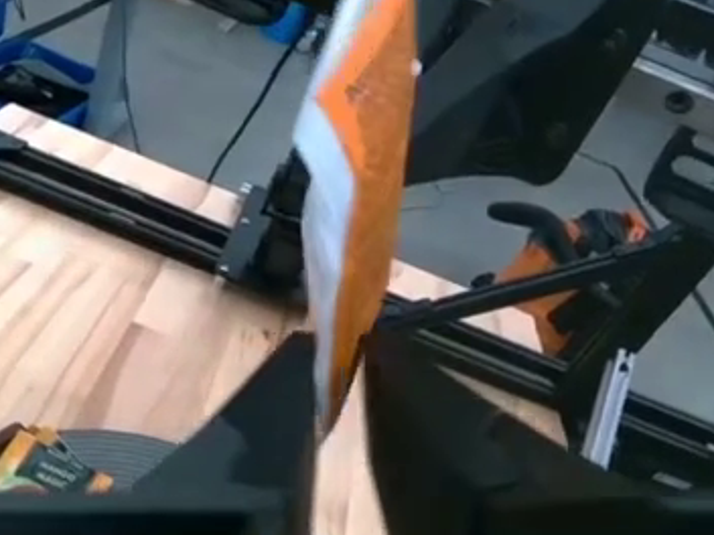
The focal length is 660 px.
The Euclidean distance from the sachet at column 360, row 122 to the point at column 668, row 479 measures 0.840 m.
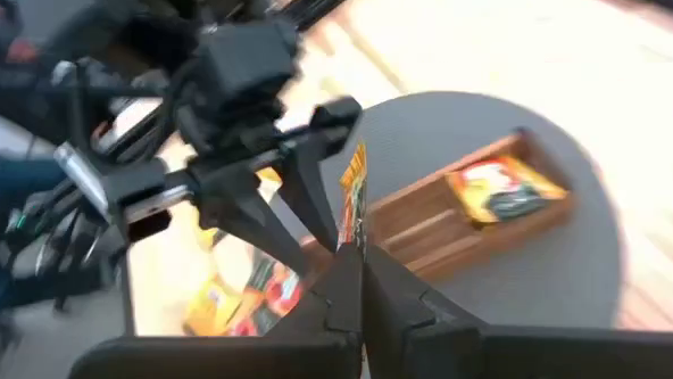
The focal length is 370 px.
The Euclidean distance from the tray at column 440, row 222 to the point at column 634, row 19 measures 0.301 m.
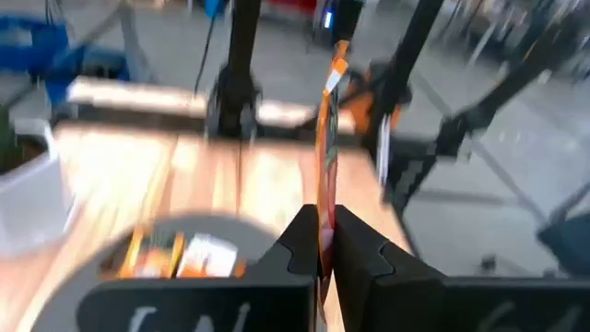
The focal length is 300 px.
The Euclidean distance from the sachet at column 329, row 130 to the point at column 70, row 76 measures 2.513 m.
